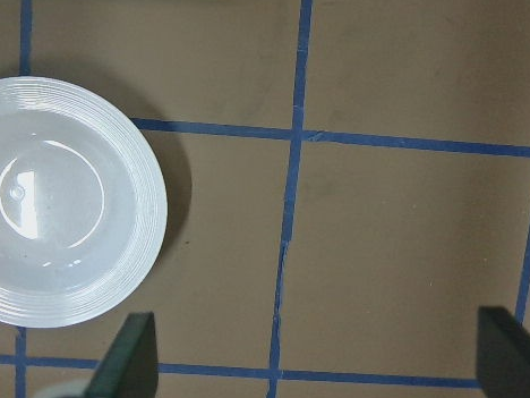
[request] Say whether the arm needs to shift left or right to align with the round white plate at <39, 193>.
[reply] left
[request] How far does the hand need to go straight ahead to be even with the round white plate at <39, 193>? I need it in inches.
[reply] about 12.5 in
